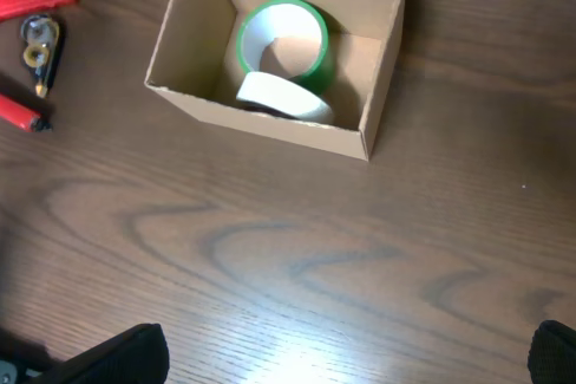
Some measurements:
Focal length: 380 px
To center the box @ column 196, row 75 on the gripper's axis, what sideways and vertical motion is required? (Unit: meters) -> 0.15 m left; 0.04 m up.
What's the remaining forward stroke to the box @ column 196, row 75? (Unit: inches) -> About 13 in.
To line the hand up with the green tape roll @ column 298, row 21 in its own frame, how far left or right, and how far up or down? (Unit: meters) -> 0.05 m left; 0.09 m up.
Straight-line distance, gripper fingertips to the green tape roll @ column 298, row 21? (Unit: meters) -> About 0.38 m.
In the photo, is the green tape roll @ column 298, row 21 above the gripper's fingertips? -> Yes.
